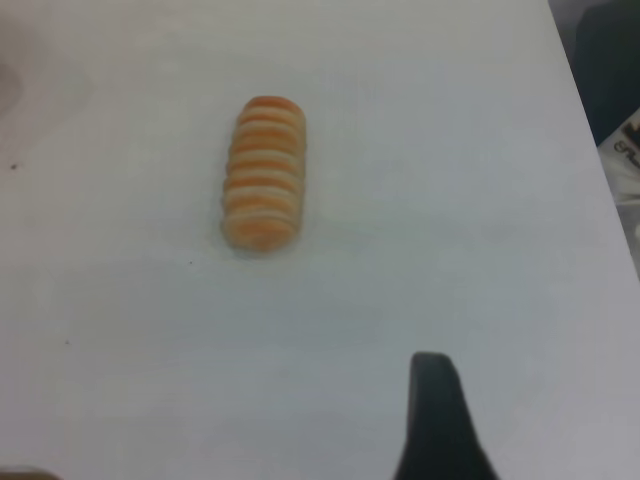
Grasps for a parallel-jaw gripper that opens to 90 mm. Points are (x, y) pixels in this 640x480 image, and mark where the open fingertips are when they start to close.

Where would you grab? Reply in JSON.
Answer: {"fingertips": [[214, 176], [316, 181]]}

